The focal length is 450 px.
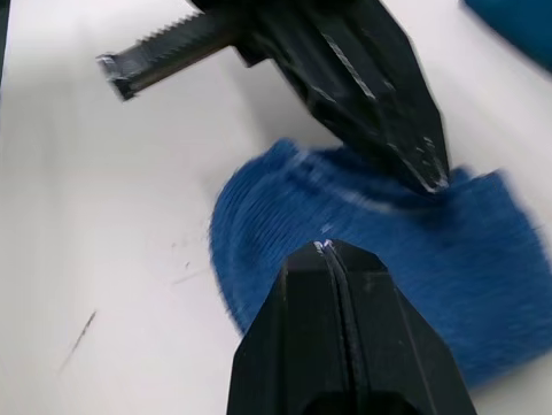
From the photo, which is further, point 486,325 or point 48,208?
point 48,208

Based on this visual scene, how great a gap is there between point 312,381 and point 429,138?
0.077 m

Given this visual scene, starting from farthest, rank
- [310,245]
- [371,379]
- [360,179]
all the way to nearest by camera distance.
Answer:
[360,179] → [310,245] → [371,379]

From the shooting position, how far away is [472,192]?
146mm

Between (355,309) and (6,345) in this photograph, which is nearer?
(355,309)

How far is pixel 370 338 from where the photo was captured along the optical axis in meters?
0.064

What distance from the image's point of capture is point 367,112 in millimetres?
117

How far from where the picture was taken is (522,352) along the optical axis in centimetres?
12.3

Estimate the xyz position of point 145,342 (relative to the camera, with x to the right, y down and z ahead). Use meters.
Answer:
(-0.045, 0.046, 0.154)

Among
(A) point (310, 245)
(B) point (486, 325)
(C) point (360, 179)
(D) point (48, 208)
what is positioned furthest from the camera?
(D) point (48, 208)

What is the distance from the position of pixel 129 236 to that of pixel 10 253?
2.03 inches

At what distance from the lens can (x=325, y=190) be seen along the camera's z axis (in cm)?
14.8

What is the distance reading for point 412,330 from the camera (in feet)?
0.221

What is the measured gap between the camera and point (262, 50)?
15.0 cm

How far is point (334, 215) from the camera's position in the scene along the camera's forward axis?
14.6cm

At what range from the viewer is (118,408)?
5.61 inches

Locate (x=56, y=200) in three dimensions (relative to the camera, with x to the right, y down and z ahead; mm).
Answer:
(-98, -3, 202)

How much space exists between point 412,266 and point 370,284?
73 mm

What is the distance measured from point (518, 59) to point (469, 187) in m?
0.103

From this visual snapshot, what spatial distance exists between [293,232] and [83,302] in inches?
3.36

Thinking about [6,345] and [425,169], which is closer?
[425,169]

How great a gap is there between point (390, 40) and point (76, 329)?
142 mm

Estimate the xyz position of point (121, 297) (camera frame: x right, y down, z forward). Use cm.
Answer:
(-5.7, 3.3, 16.6)
